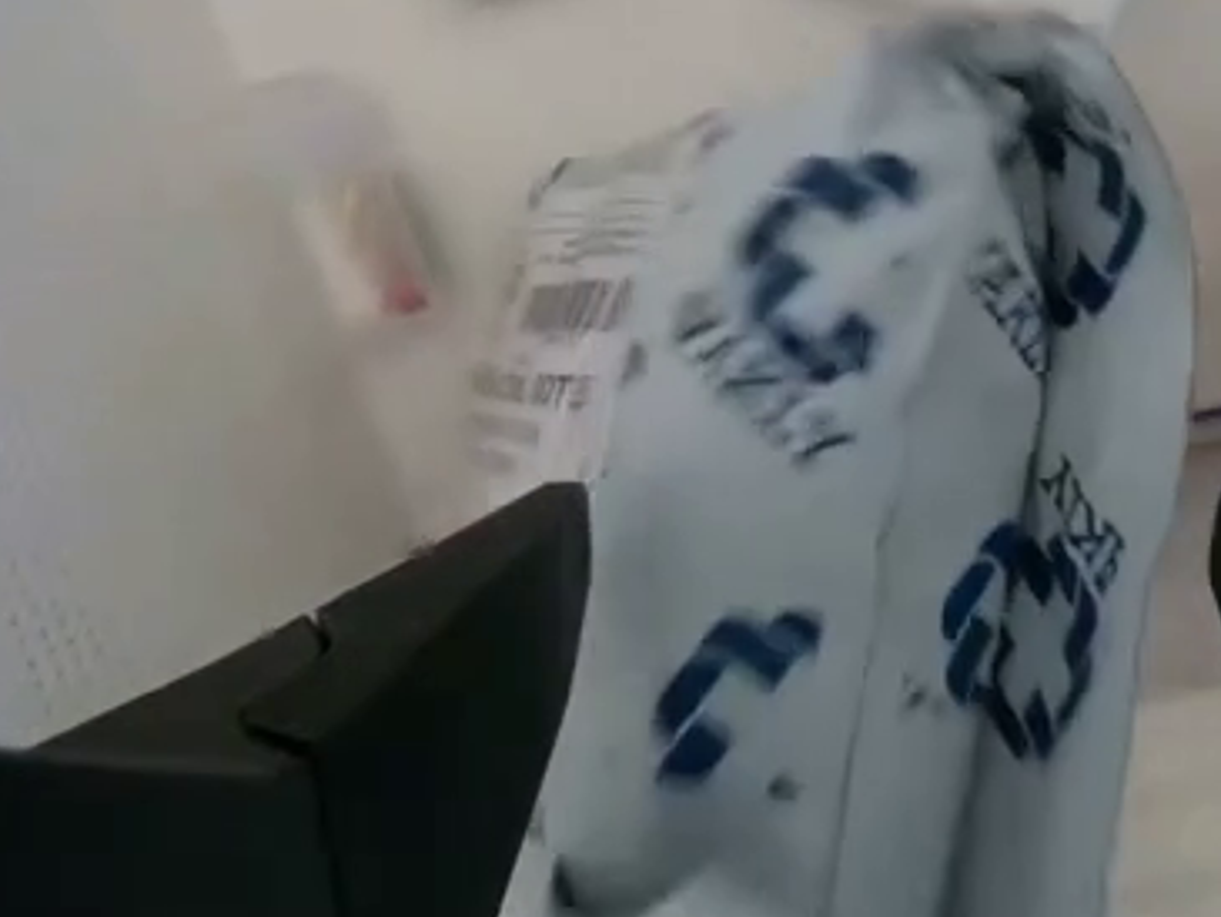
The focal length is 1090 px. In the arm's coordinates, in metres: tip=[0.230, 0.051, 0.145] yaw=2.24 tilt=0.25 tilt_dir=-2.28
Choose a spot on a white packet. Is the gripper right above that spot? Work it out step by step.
White packet: at (690, 466)
Going straight down, the gripper lands at: (865, 530)
Gap right in the image ≈ -0.018 m
Gap up in the image ≈ 0.006 m
Image right, in the arm's axes = (cos(yaw), sin(yaw)) = (cos(2.24), sin(2.24)) = (-0.620, 0.784)
Image up, in the arm's axes = (-sin(yaw), cos(yaw)) = (-0.784, -0.620)
Move = gap right × image right + gap up × image up = -0.018 × (-0.620, 0.784) + 0.006 × (-0.784, -0.620) = (0.006, -0.018) m
Goal = tip + move = (0.230, 0.051) + (0.006, -0.018) = (0.236, 0.033) m
Distance to move = √(0.006² + (-0.018)²) = 0.019 m
Lined up (within 0.02 m)? 0.019 < 0.02, so yes
